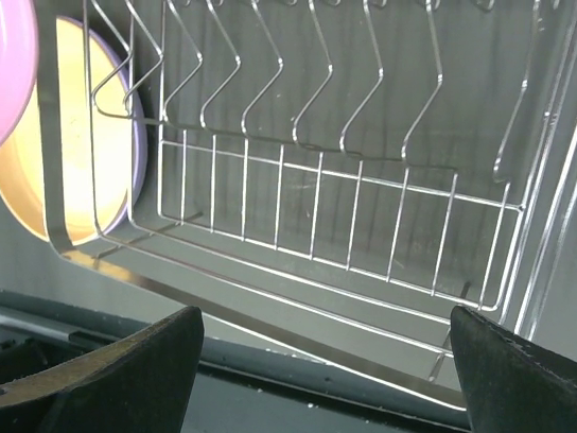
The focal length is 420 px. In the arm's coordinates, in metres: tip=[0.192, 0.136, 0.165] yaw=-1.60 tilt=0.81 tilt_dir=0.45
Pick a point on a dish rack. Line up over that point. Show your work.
Dish rack: at (368, 163)
Going straight down, the gripper lands at: (427, 253)
Error right in the image ≈ -0.043 m
Error up in the image ≈ 0.061 m
Image right, in the arm's axes = (cos(yaw), sin(yaw)) = (cos(-1.60), sin(-1.60)) = (-0.029, -1.000)
Image up, in the arm's axes = (-sin(yaw), cos(yaw)) = (1.000, -0.029)
Move = error right × image right + error up × image up = -0.043 × (-0.029, -1.000) + 0.061 × (1.000, -0.029) = (0.062, 0.041) m
New position = tip + move = (0.192, 0.136) + (0.062, 0.041) = (0.254, 0.177) m
Length of the move = √(0.062² + 0.041²) = 0.074 m
Lined up already (within 0.02 m)? 0.074 ≥ 0.02, so no
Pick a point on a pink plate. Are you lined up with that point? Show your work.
Pink plate: at (16, 21)
Going straight down, the gripper lands at: (427, 253)
Error right in the image ≈ -0.218 m
Error up in the image ≈ 0.139 m
Image right, in the arm's axes = (cos(yaw), sin(yaw)) = (cos(-1.60), sin(-1.60)) = (-0.029, -1.000)
Image up, in the arm's axes = (-sin(yaw), cos(yaw)) = (1.000, -0.029)
Move = error right × image right + error up × image up = -0.218 × (-0.029, -1.000) + 0.139 × (1.000, -0.029) = (0.145, 0.214) m
New position = tip + move = (0.192, 0.136) + (0.145, 0.214) = (0.337, 0.350) m
Length of the move = √(0.145² + 0.214²) = 0.258 m
Lined up (within 0.02 m)? 0.258 ≥ 0.02, so no
